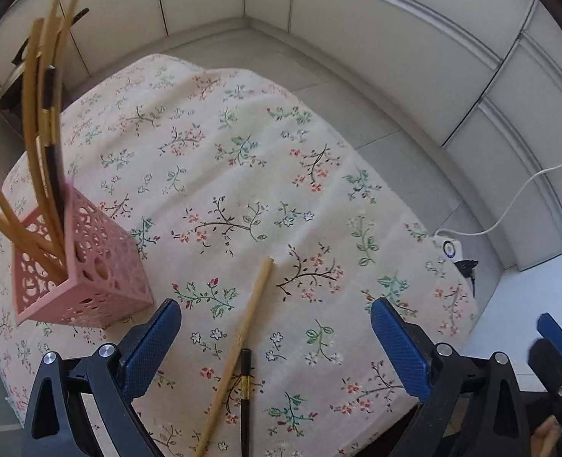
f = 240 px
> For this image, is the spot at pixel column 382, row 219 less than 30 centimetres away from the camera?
Yes.
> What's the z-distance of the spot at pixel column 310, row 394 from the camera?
About 15.1 centimetres.
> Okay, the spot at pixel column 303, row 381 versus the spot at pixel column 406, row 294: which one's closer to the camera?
The spot at pixel column 303, row 381.
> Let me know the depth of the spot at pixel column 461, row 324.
About 17.3 centimetres.
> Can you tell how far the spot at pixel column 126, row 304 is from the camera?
About 14.0 centimetres.
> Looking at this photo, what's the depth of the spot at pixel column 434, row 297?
About 18.4 centimetres.
